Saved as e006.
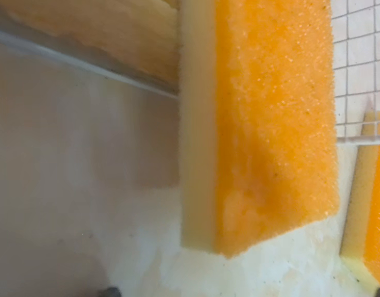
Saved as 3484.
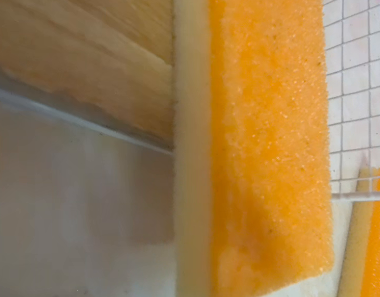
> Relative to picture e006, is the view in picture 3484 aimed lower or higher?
Higher.
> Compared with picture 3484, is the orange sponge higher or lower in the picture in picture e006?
Higher.
